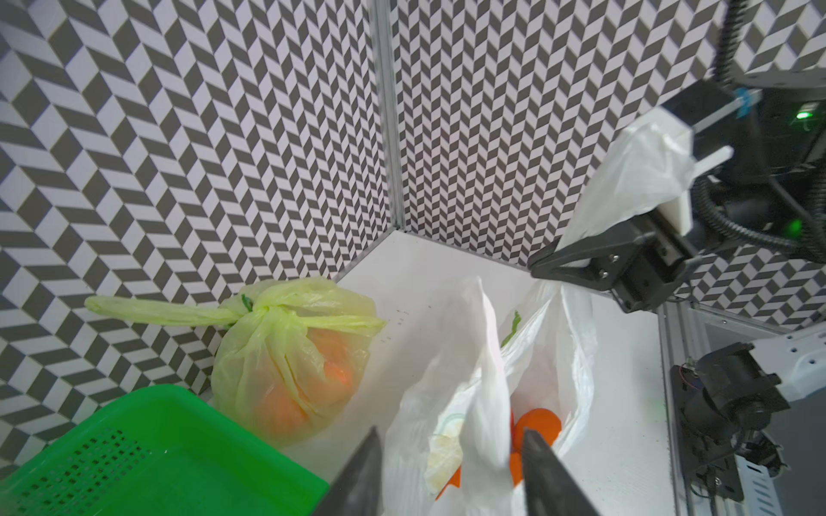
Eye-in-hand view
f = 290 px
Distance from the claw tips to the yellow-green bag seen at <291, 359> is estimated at 13.6 in.
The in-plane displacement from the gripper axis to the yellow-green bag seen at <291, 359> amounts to 7.5 in left and 6.9 in down.
